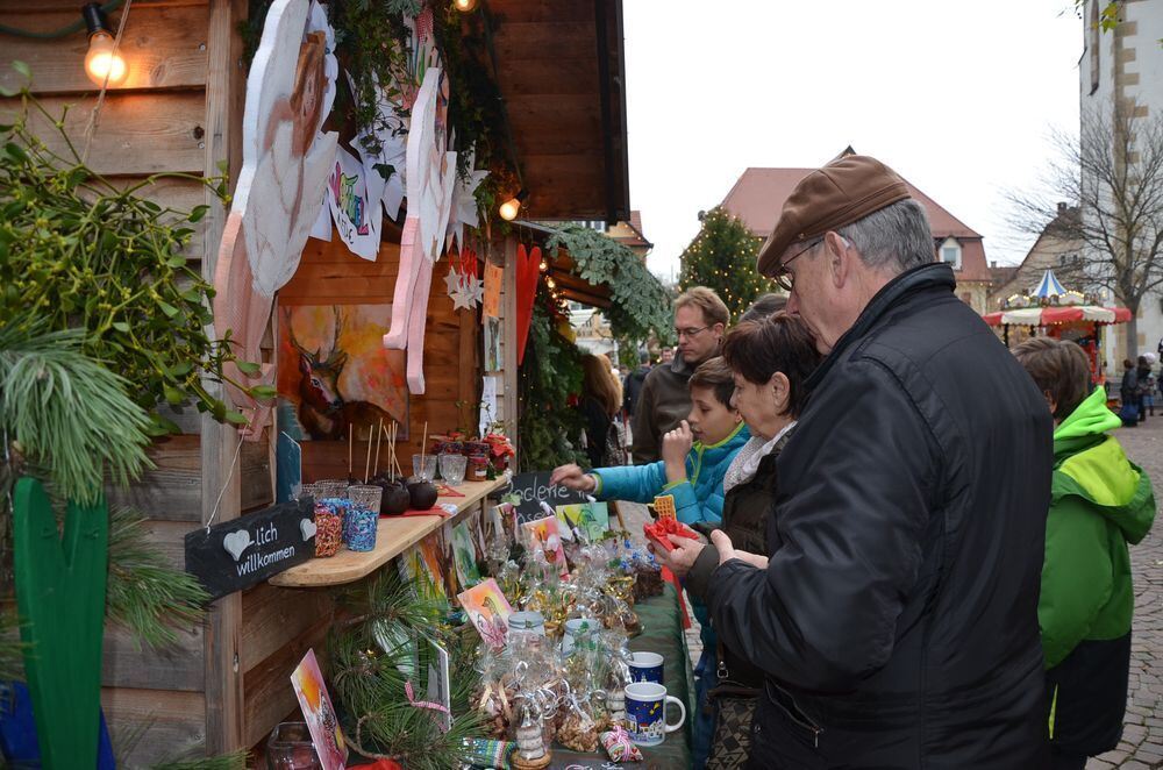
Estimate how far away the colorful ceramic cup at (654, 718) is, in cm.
239.1
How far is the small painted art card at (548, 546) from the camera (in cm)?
397.9
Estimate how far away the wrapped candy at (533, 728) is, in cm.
223.6
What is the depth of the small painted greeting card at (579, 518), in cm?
448.0
